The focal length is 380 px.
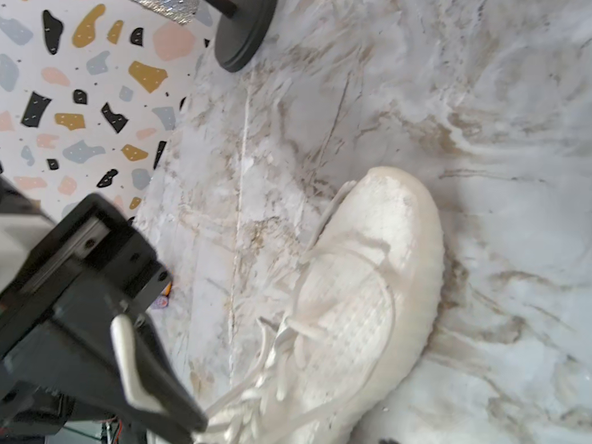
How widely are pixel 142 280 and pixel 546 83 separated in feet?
0.739

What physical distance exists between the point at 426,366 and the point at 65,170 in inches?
25.29

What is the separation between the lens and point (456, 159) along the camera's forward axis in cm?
21.2

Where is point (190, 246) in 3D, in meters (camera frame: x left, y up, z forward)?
(0.125, -0.028, 0.452)

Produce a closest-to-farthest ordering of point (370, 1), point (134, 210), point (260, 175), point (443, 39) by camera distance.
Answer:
point (443, 39)
point (370, 1)
point (260, 175)
point (134, 210)

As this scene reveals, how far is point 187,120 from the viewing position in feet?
1.842

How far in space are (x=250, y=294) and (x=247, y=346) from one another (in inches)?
1.62

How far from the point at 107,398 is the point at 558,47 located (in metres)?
0.249

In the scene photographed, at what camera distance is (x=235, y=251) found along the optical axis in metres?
0.369

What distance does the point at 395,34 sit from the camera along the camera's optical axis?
0.897 ft

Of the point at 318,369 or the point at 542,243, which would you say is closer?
the point at 542,243

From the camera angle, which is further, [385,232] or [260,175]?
[260,175]

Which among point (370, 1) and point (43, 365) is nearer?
point (43, 365)

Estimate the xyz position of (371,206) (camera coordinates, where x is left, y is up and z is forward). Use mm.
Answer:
(-40, 7, 206)

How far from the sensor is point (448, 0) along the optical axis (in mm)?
244

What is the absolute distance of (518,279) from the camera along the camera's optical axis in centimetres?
17.2

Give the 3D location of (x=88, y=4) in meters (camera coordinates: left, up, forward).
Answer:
(0.284, 0.275, 0.541)

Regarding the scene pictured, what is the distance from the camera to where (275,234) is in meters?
0.326

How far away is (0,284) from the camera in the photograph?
0.118 metres

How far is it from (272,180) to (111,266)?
7.17 inches

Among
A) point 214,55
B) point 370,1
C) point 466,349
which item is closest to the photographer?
point 466,349

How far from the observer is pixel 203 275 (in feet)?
1.341

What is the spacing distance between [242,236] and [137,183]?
1.331 ft
